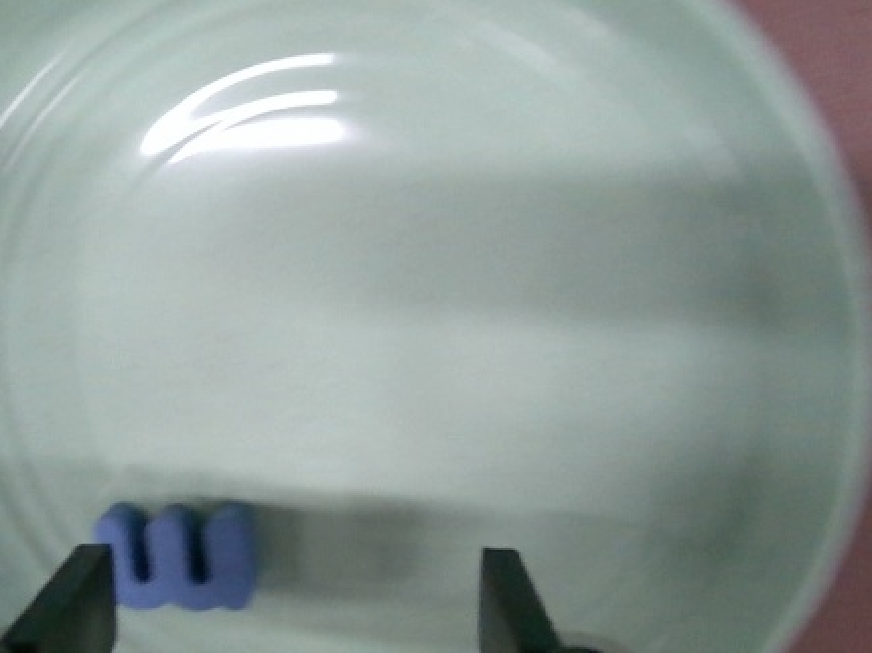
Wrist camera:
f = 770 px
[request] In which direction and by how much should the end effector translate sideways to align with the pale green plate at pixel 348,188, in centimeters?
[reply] 1.1 cm right.
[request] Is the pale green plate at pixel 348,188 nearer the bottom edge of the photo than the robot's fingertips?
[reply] No.
